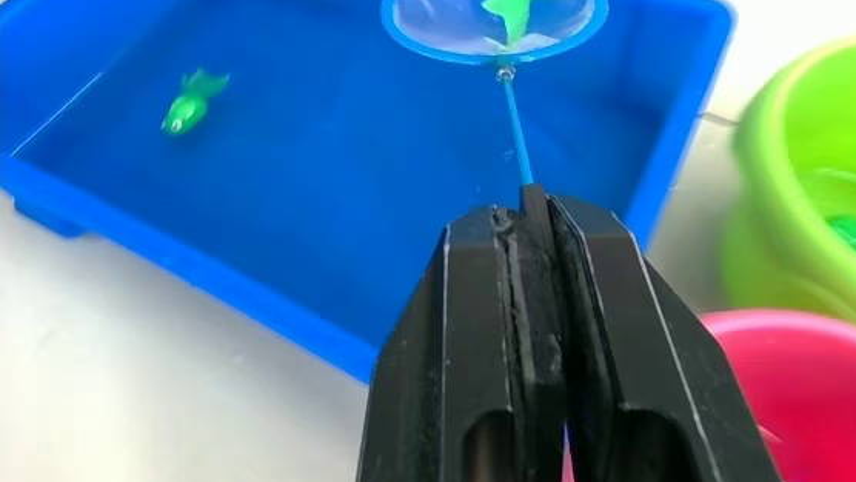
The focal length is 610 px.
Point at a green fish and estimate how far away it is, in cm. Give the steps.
Pixel: (190, 107)
Edges: (167, 133), (208, 75)
Apparent span = √((208 - 167)² + (133 - 75)²) = 71 px
Real span ≈ 3.6 cm
Distance from the camera = focal length × real span / apparent span = 610 × 3.6 / 71 = 30.9 cm
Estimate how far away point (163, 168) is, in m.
0.274
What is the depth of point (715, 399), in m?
0.058
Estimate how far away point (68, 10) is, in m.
0.281
